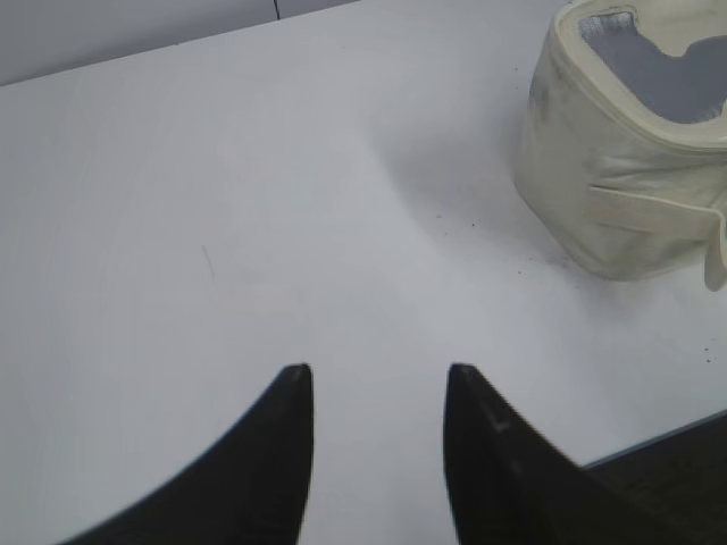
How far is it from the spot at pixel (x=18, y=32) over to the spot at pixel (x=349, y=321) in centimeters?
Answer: 47.9cm
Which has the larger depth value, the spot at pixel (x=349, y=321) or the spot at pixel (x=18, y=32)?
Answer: the spot at pixel (x=18, y=32)
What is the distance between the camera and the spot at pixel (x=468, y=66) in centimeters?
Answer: 59.5cm
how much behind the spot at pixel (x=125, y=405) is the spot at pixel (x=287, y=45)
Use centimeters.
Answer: 25.9cm
